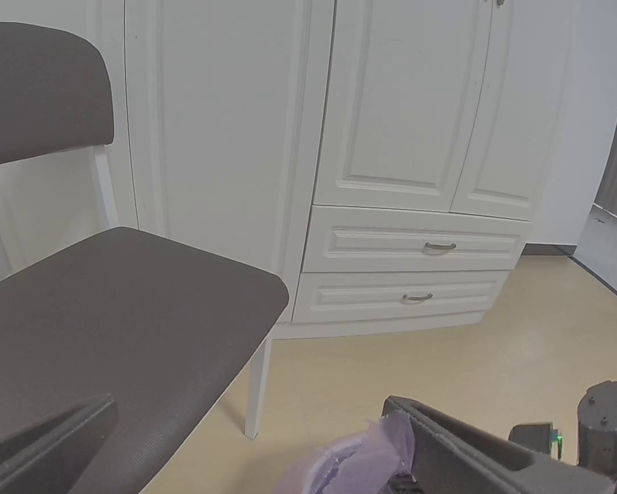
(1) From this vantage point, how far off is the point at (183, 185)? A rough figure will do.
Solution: roughly 23 inches
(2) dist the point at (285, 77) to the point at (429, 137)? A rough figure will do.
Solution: roughly 14 inches
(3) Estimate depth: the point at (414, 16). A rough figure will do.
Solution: roughly 21 inches
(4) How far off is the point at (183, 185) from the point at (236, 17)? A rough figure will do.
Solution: roughly 14 inches
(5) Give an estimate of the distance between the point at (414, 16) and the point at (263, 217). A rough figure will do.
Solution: roughly 22 inches
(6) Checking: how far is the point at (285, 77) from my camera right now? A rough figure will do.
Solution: roughly 21 inches
